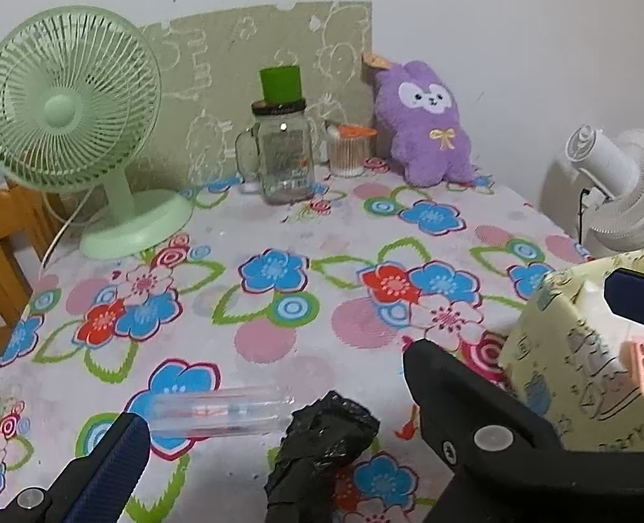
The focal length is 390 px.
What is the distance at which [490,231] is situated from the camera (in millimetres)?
457

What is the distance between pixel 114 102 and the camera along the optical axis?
0.34 m

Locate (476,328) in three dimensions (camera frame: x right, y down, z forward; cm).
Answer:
(13.7, 5.6, 32.2)

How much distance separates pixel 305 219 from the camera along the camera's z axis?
0.50m

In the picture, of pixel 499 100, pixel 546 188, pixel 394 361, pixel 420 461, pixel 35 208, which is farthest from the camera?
pixel 546 188

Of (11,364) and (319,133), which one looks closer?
(11,364)

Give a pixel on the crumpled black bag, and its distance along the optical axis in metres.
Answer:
[316,478], 0.188 metres

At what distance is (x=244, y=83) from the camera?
561 mm

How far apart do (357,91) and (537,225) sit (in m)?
0.35

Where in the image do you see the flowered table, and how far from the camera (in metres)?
(453,195), 0.539 metres

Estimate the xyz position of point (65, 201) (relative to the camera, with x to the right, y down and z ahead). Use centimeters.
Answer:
(-43.4, -11.6, 56.2)

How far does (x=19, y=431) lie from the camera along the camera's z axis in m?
0.24

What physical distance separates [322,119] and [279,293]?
37.2 centimetres

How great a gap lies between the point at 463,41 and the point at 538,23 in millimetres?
202

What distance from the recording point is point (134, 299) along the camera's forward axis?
38.1 centimetres

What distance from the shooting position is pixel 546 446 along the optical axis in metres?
0.05

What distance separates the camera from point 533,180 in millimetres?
805

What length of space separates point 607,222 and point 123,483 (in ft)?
2.92

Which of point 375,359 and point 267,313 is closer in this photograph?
point 375,359
